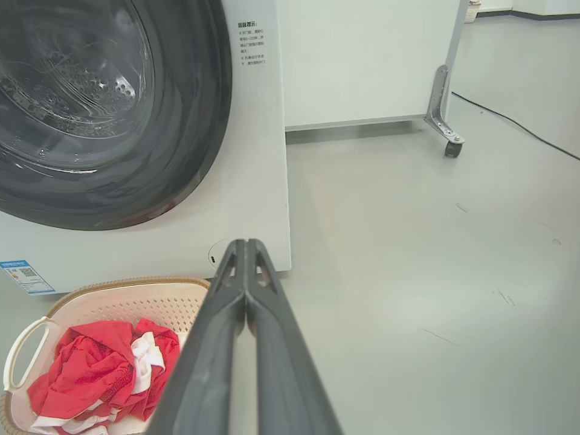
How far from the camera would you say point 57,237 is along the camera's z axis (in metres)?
0.50

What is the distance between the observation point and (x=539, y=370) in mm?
486

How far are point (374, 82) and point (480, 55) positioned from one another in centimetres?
137.2

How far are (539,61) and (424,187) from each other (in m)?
1.50

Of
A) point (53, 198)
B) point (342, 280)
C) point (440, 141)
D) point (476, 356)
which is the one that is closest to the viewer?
point (53, 198)

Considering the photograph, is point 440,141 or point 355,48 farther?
point 440,141

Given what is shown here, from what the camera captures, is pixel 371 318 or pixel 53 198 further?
pixel 371 318

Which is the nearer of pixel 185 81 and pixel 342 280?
pixel 185 81

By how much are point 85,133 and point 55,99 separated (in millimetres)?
61

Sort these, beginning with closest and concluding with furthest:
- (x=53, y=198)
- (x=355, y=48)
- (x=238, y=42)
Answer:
1. (x=238, y=42)
2. (x=53, y=198)
3. (x=355, y=48)

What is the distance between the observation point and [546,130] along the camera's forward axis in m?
1.14

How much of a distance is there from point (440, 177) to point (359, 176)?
0.23m

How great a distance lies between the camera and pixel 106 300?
18.43 inches

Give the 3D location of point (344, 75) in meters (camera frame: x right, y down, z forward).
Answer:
(0.170, -0.452, 1.008)

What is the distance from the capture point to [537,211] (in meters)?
0.80

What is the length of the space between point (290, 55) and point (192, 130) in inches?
26.61

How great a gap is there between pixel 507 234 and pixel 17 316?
1.16m

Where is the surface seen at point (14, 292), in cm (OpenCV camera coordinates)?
(-70.1, 18.7, 66.4)

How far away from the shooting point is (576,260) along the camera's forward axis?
66.5 centimetres

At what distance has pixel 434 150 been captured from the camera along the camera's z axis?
109.0 cm

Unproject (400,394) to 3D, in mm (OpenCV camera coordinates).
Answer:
(174, 277, 464)

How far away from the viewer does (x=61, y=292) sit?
0.58 m

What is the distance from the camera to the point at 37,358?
1.258 ft
